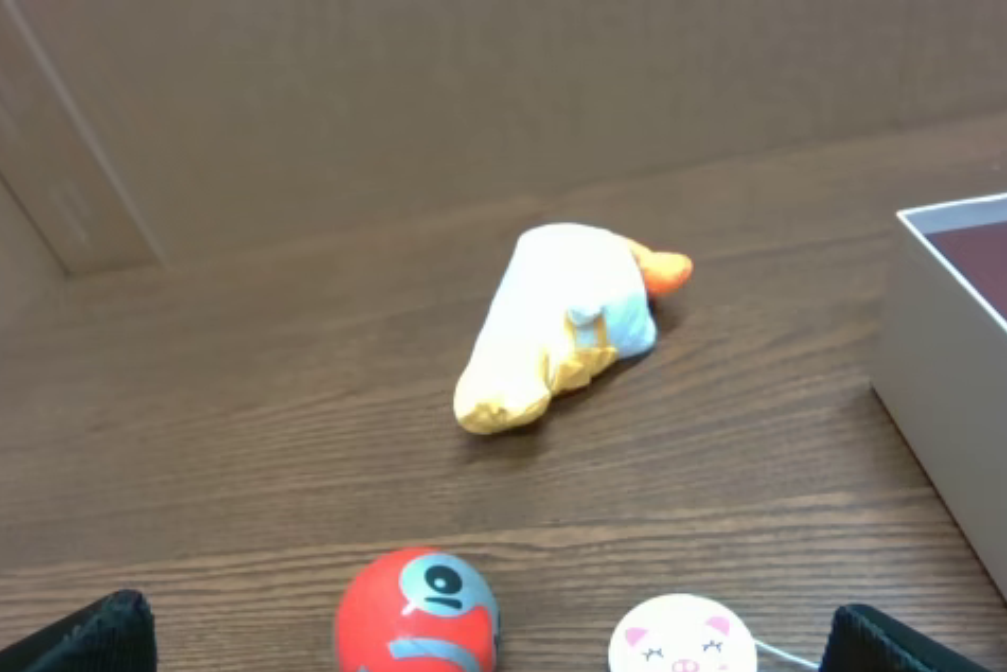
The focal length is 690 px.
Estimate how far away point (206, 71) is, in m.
0.553
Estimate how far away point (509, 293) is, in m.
0.362
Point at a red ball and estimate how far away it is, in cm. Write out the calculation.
Position in the image: (418, 617)
Endpoints: (336, 637), (497, 637)
Span in pixels = 497 - 336 = 161 px
Real span ~ 5.4 cm
Distance = focal length * real span / span in pixels = 690 * 5.4 / 161 = 23.1 cm
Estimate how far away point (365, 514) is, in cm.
34.0
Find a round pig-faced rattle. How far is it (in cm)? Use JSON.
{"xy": [683, 645], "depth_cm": 24.0}
